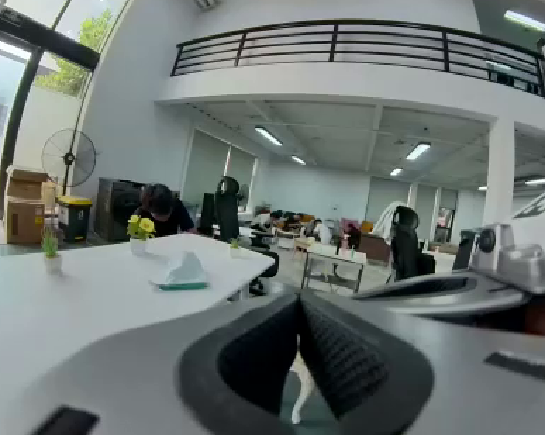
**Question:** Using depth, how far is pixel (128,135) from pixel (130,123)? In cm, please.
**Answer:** 21

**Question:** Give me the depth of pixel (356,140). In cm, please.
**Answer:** 399

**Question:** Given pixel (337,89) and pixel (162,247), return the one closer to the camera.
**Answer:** pixel (162,247)

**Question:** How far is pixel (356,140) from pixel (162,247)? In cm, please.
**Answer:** 417

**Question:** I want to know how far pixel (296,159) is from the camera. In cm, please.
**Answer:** 522

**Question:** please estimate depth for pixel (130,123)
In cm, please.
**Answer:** 305

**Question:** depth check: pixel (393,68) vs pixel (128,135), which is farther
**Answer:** pixel (128,135)

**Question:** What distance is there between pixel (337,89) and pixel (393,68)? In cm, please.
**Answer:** 72

